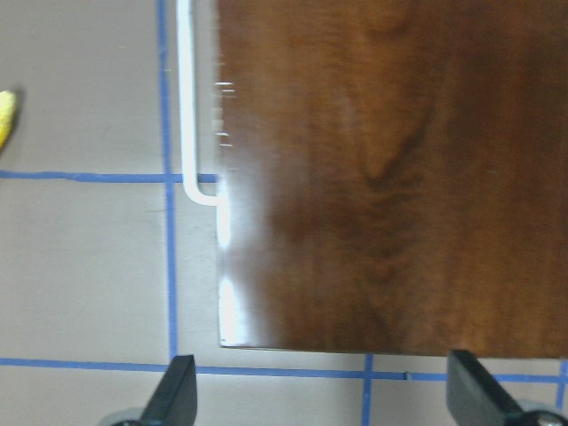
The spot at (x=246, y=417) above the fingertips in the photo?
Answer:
No
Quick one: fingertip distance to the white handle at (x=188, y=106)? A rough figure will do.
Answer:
Around 376 mm
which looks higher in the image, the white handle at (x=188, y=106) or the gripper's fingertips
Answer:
The white handle at (x=188, y=106)
